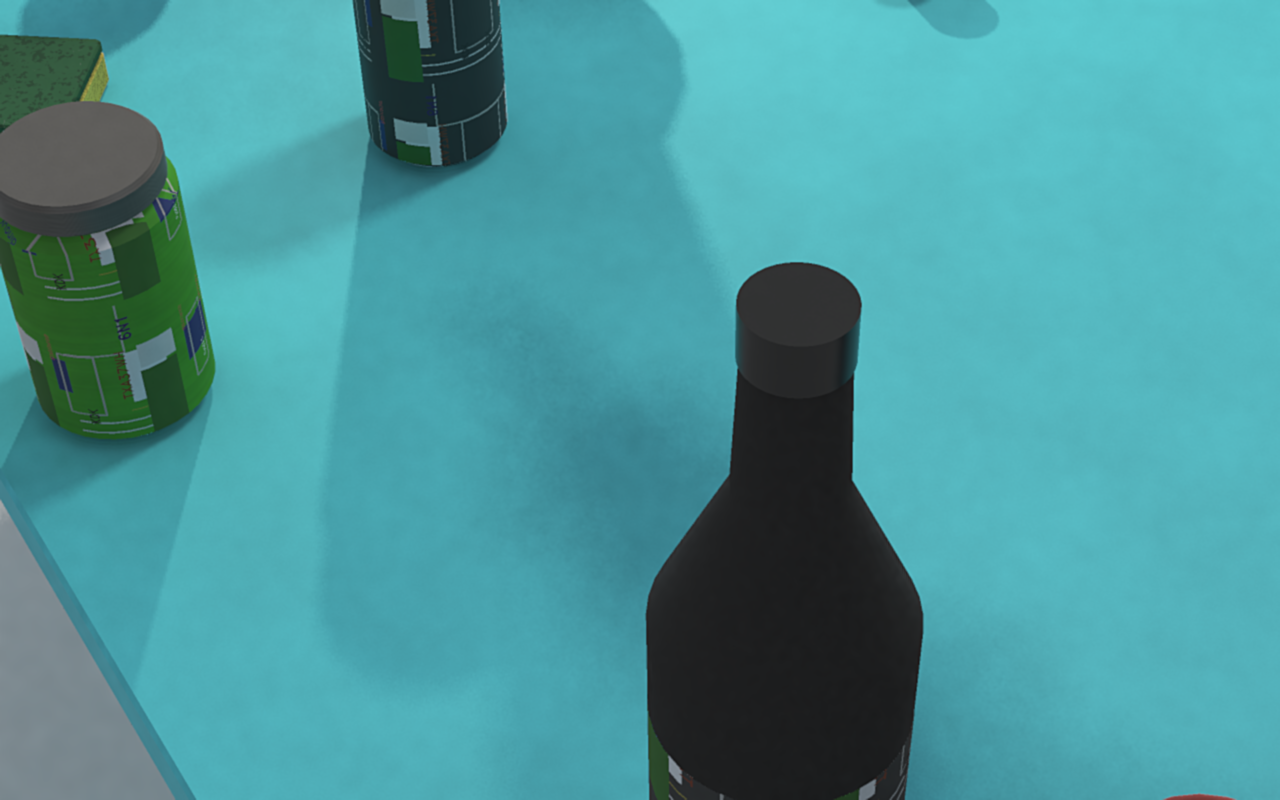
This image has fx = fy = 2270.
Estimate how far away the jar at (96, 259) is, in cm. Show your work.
Real size ≈ 13.7 cm
Edges: (65, 103), (132, 437)
Size in pixels = √((132 - 65)² + (437 - 103)²) = 341 px
Distance from the camera = focal length · real size / size in pixels = 2270 · 13.7 / 341 = 91.2 cm
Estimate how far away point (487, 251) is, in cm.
101.6
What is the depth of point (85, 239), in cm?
85.8
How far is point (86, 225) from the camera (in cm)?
85.2
